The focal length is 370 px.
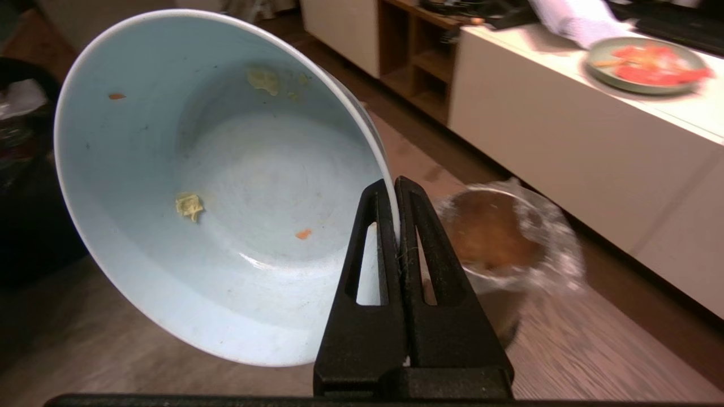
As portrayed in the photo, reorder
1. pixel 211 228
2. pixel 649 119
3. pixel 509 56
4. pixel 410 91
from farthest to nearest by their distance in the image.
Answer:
1. pixel 410 91
2. pixel 509 56
3. pixel 649 119
4. pixel 211 228

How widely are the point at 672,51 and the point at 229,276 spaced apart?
88.7 centimetres

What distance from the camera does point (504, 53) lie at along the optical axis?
2.565 feet

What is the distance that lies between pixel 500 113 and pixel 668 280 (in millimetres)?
514

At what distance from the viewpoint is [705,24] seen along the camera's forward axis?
2.519ft

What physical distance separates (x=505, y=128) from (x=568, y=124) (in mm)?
183

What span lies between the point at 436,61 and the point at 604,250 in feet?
2.358

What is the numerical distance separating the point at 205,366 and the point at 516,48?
0.970 meters

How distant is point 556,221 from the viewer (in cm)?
62.4

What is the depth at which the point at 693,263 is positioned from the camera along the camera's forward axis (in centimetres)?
71.7

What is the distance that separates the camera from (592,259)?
0.900 m

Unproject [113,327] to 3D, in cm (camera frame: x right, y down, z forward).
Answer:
(-59.9, 29.3, 86.6)

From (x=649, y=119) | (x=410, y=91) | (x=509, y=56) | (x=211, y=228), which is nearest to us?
(x=211, y=228)

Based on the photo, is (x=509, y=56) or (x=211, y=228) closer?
(x=211, y=228)

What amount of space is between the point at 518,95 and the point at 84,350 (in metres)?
1.140

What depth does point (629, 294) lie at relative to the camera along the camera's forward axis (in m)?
0.832

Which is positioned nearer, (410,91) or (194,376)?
(194,376)

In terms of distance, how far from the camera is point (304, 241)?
183 mm

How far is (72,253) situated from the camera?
1.004 meters

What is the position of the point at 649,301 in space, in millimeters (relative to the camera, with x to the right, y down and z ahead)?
(652, 218, 816)

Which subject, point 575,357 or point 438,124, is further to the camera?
point 438,124

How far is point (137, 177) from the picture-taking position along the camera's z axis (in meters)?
0.164

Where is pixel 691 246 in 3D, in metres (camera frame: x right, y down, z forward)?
(0.641, 0.079, 0.699)
